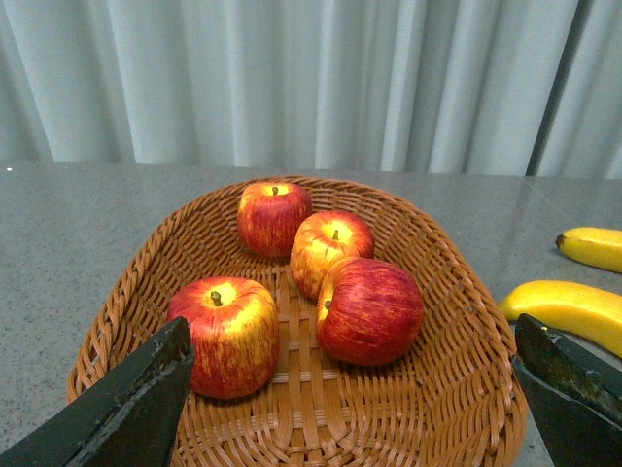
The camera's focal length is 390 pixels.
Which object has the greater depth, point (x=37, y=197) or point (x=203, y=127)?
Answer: Point (x=203, y=127)
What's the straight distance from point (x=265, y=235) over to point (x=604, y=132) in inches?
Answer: 24.5 inches
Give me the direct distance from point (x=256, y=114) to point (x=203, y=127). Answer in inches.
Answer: 4.0 inches
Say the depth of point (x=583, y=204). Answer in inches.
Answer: 21.7 inches
